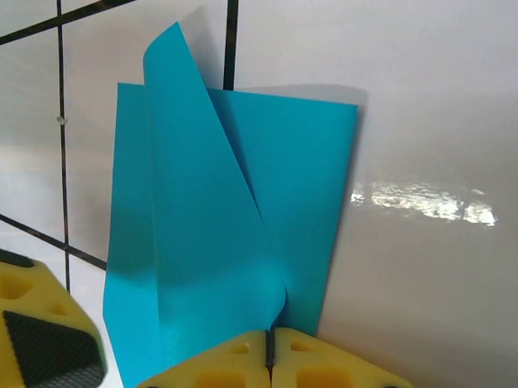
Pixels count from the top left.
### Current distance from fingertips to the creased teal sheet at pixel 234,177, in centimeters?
4.6 centimeters

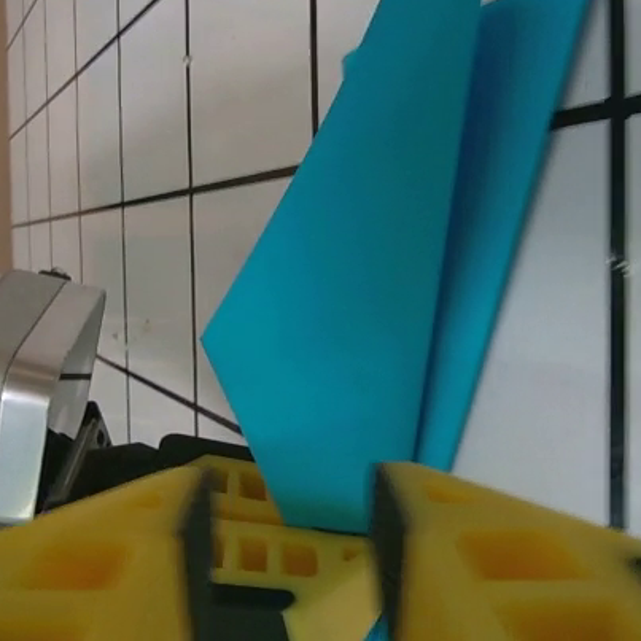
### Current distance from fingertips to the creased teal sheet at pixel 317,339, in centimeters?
4.3 centimeters

